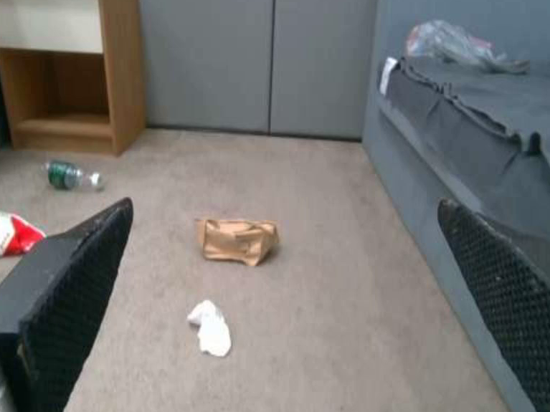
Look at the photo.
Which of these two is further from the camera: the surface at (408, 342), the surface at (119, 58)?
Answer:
the surface at (119, 58)
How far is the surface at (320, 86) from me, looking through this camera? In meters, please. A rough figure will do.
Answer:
1.5 meters, roughly.
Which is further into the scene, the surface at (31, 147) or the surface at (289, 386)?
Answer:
That would be the surface at (31, 147).
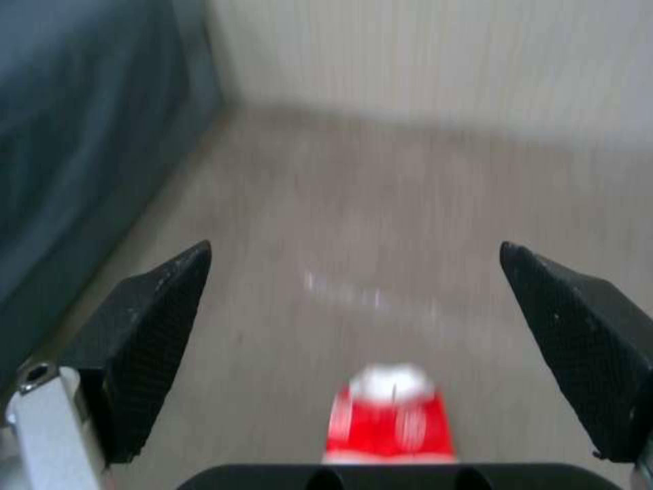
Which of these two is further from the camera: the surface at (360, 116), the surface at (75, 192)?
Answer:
the surface at (360, 116)
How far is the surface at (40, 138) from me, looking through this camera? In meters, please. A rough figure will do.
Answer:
0.5 meters, roughly.
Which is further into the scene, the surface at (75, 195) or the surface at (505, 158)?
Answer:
That would be the surface at (505, 158).
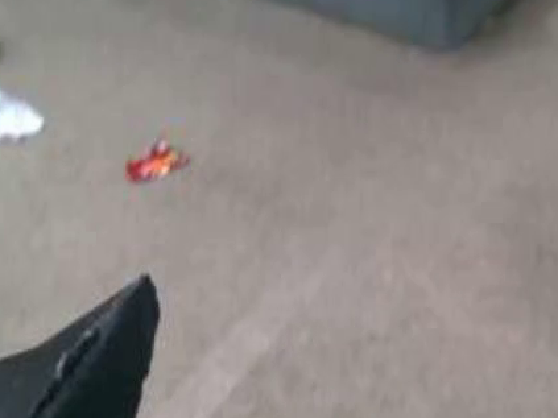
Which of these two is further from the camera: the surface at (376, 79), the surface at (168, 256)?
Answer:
the surface at (376, 79)
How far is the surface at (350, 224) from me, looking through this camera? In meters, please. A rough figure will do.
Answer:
0.7 meters, roughly.
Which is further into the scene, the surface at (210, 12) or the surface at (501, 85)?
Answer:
That would be the surface at (210, 12).
